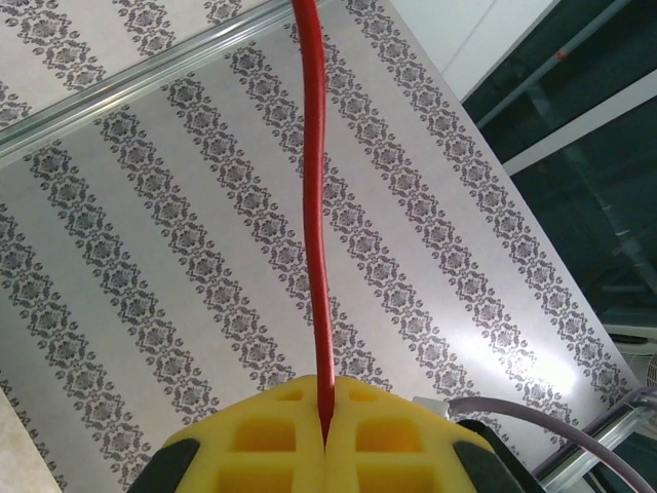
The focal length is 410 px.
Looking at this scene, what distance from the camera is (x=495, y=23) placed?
6.275ft

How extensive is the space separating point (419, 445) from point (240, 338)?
678mm

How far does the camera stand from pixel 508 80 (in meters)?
2.334

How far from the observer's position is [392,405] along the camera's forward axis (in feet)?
0.250

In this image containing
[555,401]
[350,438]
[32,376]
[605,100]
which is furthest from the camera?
[605,100]

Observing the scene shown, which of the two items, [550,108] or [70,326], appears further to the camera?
[550,108]

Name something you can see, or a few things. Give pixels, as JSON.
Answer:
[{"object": "red cable", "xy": [313, 205]}]

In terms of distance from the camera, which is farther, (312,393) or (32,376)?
(32,376)

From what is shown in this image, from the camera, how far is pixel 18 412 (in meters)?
0.653

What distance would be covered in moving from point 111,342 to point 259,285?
0.880 feet

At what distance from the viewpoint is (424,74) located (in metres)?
0.810

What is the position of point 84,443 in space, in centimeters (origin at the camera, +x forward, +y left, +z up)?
(66.0, 39.2, -31.9)

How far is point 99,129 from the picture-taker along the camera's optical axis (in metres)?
0.723

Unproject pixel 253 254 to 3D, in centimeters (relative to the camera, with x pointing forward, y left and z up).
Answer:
(73.3, 12.4, -0.8)

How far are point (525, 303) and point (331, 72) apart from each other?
590mm

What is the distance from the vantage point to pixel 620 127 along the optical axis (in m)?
1.936

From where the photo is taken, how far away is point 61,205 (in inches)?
27.61

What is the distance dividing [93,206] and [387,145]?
551 millimetres
